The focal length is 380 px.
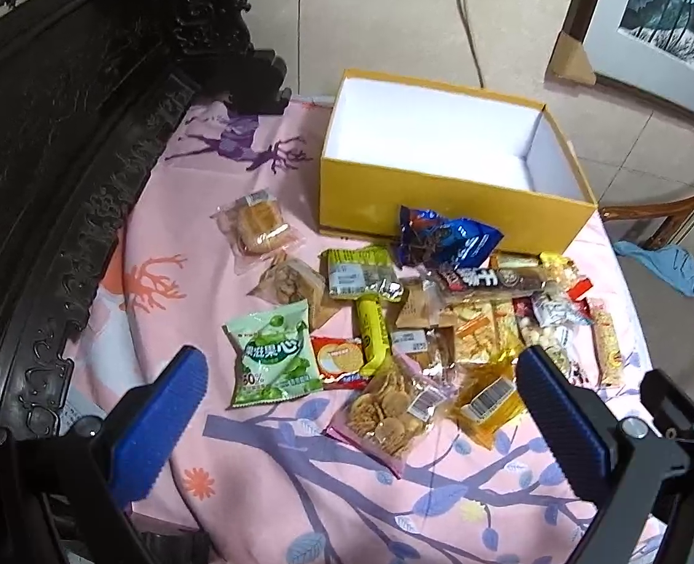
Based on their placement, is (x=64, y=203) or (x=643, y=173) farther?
(x=643, y=173)

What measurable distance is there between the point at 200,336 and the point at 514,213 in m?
0.374

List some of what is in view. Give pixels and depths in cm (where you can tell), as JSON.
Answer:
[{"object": "clear-wrapped pastry", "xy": [256, 229]}, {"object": "green candy bag", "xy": [274, 358], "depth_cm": 35.3}, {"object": "barcode label", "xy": [488, 401], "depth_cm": 32.1}, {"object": "pink cloth", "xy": [299, 494], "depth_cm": 30.7}]

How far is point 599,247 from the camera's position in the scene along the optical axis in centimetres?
48.7

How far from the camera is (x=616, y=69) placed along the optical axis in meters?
0.503

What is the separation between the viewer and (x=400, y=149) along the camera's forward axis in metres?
0.568

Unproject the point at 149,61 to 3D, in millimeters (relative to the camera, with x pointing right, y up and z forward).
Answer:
(-305, 322, 440)

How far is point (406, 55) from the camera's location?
1.913 feet

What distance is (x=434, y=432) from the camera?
34.8 cm

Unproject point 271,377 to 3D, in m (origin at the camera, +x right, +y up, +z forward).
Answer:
(-0.071, -0.091, 0.345)

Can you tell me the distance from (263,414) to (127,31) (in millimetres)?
509

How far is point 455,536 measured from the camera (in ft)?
0.947

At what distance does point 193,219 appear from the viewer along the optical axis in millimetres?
473

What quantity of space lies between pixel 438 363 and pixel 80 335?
0.406 meters

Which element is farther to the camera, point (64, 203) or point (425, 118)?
point (425, 118)

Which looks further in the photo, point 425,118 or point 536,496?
point 425,118

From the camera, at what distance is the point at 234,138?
22.26 inches

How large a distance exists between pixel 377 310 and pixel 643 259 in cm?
88.5
